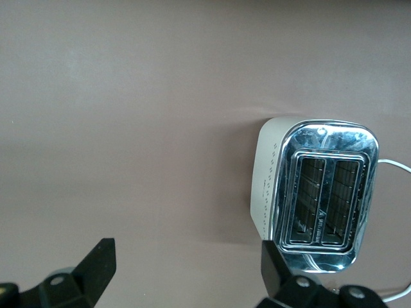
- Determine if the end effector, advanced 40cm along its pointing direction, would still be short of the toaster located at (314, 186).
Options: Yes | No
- No
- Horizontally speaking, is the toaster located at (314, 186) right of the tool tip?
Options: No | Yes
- Yes
